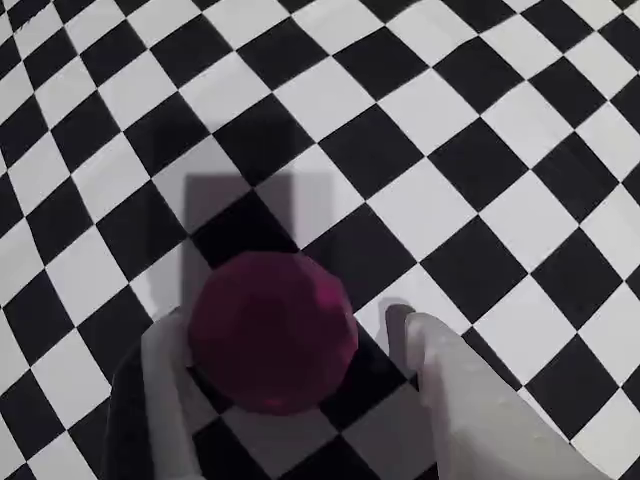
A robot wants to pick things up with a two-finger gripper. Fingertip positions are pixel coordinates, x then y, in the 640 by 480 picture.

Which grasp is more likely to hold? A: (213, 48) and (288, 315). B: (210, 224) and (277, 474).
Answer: B

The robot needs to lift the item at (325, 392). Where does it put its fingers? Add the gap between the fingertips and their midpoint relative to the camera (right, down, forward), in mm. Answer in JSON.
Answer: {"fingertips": [[199, 425], [366, 246]], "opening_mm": 58, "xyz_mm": [-18, 23, 121]}

